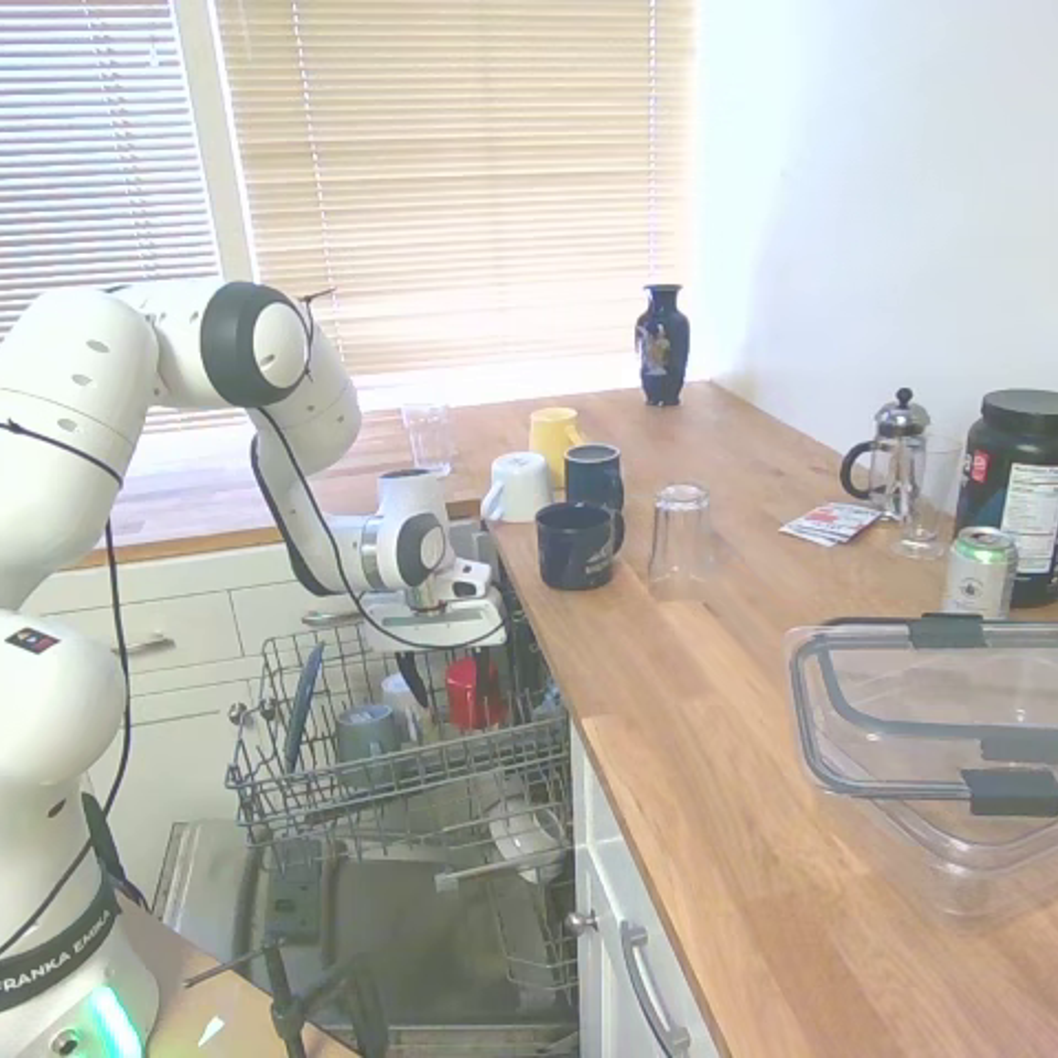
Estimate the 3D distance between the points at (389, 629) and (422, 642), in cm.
4.9
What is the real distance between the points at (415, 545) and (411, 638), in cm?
21.1
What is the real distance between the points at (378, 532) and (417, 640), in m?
0.222
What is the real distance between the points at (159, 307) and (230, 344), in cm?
7.9
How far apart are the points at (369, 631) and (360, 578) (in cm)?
17.7
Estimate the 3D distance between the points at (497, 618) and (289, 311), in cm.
56.4
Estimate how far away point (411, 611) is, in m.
1.181
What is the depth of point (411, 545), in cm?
102.9
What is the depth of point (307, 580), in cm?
106.0
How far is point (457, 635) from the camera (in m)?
1.183
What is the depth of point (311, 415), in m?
0.846
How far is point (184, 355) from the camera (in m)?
0.690
